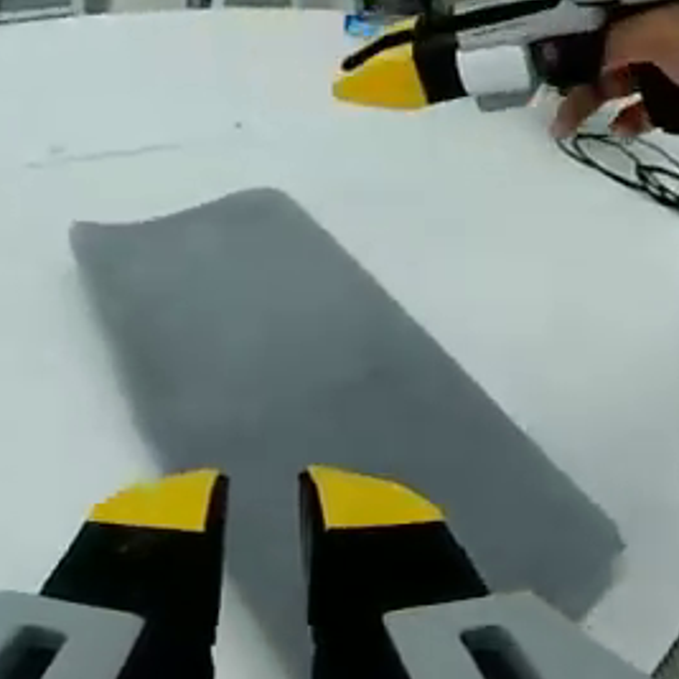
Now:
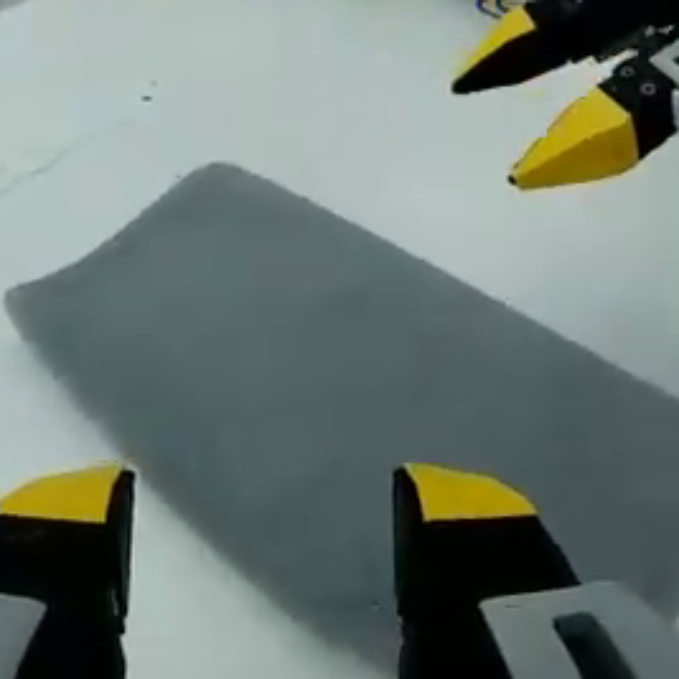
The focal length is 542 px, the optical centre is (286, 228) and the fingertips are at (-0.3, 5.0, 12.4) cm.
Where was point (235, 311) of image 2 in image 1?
[243, 299]
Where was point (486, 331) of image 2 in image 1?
[431, 380]
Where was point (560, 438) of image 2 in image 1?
[462, 479]
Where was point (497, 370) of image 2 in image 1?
[429, 411]
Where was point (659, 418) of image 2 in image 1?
[553, 496]
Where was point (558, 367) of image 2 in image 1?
[479, 425]
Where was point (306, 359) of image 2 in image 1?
[282, 353]
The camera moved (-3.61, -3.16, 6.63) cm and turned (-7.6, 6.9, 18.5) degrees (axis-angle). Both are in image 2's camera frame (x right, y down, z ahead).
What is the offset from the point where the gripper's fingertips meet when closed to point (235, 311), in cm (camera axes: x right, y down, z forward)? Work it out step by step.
Match in image 1: (243, 299)
Lens distortion: small
Corrected for the turn = (243, 299) rotated by (7.6, -6.9, -18.5) degrees = (192, 249)
Disparity in y = 249 - 311 = -62 px
Pixels from centre = 249 - 228 = 21 px
Depth = (focal length × move down - pixels from centre × move ahead) / disparity = (542 × (-3.16) - 21 × 6.63) / (-62) = (-1712.72 - 139.23) / (-62) = -1851.95 / (-62) = 29.9 cm
Right of the camera = (x - centre x) × depth / focal length = (235 - 286) × 29.9 / 542 = -2.8 cm
Down from the camera = (y - centre y) × depth / focal length = (311 - 228) × 29.9 / 542 = 4.6 cm
From the fingertips = (right, down, depth) - fingertips = (-2.8, 4.6, 29.9) - (-0.3, 5.0, 12.4) = (-2.5, -0.4, 17.5) cm
Is that point where the fingertips would close? no
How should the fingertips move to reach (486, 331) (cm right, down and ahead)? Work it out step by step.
Match in image 1: (431, 380)
Lens distortion: large, but it has little effect on this depth
Corrected for the turn = (431, 380) rotated by (7.6, -6.9, -18.5) degrees = (389, 262)
Disparity in x = 389 - 486 = -97 px
Pixels from centre = 389 - 286 = 103 px
Depth = (focal length × move right - pixels from centre × move ahead) / disparity = (542 × (-3.61) - 103 × 6.63) / (-97) = (-1956.62 - 682.89) / (-97) = -2639.51 / (-97) = 27.2 cm
Right of the camera ≈ 10.7 cm
Down from the camera ≈ 5.5 cm
From the fingertips = (right, down, depth) - fingertips = (10.7, 5.5, 27.2) - (-0.3, 5.0, 12.4) = (11.0, 0.5, 14.8) cm
Is that point where the fingertips would close? no
